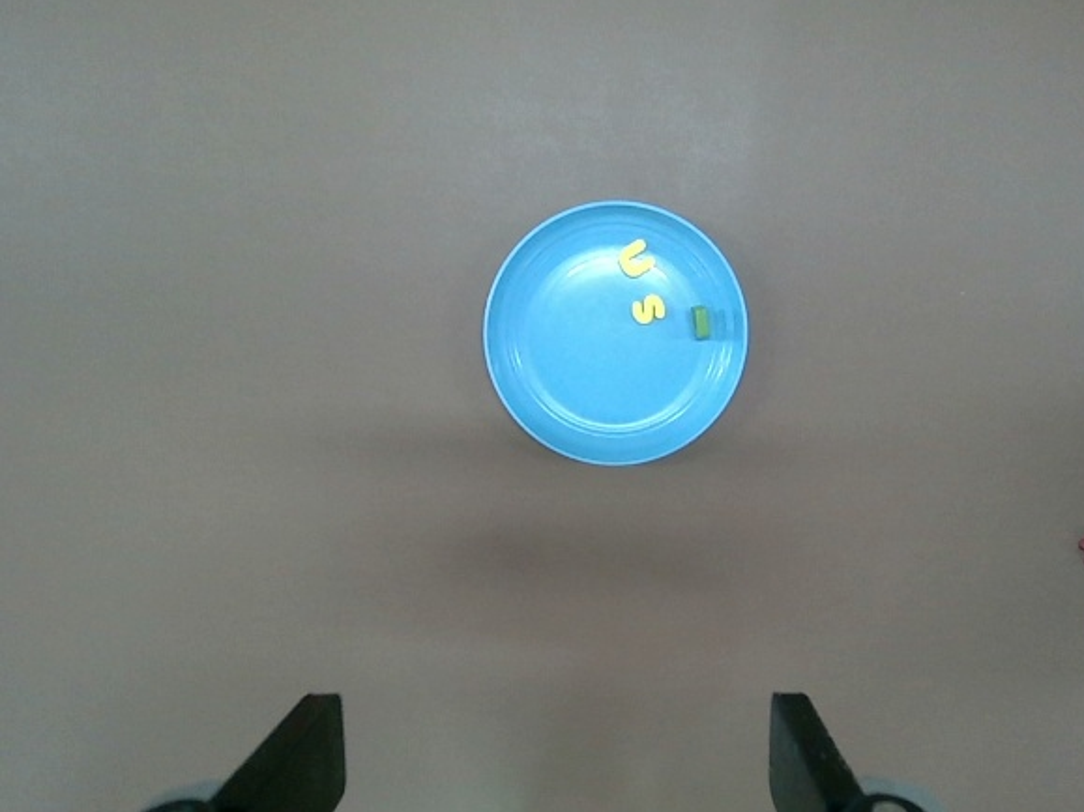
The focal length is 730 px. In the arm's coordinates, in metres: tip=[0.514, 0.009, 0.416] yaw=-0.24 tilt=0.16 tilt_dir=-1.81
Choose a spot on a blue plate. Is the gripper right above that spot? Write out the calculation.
Blue plate: pixel (583, 375)
Spot straight below the gripper: (591, 382)
Offset right in the image ~ -0.007 m
Offset up in the image ~ 0.006 m
Image right, in the arm's axes = (cos(yaw), sin(yaw)) = (cos(-0.24), sin(-0.24)) = (0.971, -0.238)
Image up, in the arm's axes = (-sin(yaw), cos(yaw)) = (0.238, 0.971)
Move = offset right * image right + offset up * image up = -0.007 * (0.971, -0.238) + 0.006 * (0.238, 0.971) = (-0.005, 0.007) m
Goal = tip + move = (0.514, 0.009) + (-0.005, 0.007) = (0.509, 0.016) m
Distance to move = sqrt((-0.005)**2 + 0.007**2) = 0.009 m
Lined up (within 0.02 m)? 0.009 < 0.02, so yes
